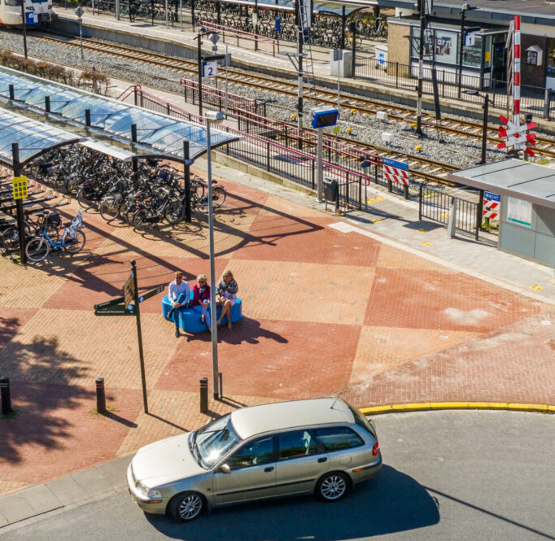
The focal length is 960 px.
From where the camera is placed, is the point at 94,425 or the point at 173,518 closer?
the point at 173,518

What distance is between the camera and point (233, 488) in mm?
13114

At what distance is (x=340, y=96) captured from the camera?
39.3 metres

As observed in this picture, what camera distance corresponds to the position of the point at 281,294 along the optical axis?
67.6 ft

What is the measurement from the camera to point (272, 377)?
17211 millimetres

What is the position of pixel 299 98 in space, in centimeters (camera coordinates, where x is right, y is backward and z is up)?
(76, -3217, 584)

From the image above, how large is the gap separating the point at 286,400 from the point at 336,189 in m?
10.9

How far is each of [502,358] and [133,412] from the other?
678 centimetres

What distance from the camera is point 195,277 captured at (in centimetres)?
2144

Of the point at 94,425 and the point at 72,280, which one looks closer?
the point at 94,425

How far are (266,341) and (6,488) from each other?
6.16 meters

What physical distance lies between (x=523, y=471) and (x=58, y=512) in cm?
672

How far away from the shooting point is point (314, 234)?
24.0 metres

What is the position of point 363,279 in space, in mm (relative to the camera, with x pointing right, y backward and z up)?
(1895, -21263, -192)

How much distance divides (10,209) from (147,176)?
155 inches

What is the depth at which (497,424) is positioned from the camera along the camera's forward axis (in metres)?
15.7

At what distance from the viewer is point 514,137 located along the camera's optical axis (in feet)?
83.2

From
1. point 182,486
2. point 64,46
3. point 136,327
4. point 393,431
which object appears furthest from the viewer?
point 64,46

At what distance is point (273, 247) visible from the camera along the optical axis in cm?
2320

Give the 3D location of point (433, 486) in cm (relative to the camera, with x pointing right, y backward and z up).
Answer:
(222, -1390, -307)

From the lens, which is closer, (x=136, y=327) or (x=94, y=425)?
(x=94, y=425)

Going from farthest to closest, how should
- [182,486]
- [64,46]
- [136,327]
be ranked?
[64,46], [136,327], [182,486]

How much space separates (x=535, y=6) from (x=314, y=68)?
10.1 metres
